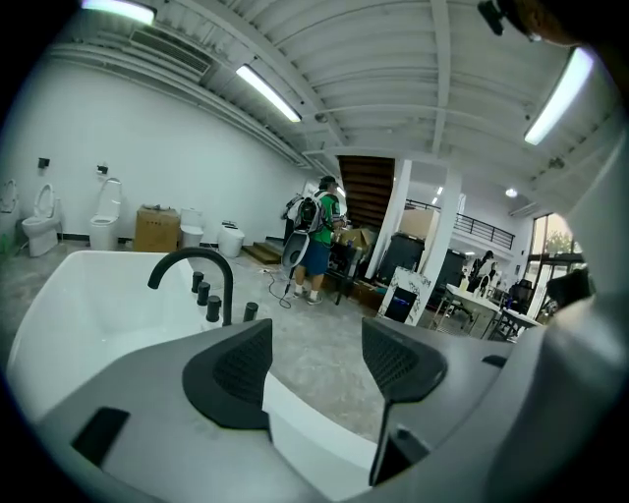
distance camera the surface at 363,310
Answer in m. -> 2.10 m.
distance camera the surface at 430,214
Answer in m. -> 2.91 m.
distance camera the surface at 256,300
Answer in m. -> 1.58 m.
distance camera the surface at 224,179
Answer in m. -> 2.46 m.
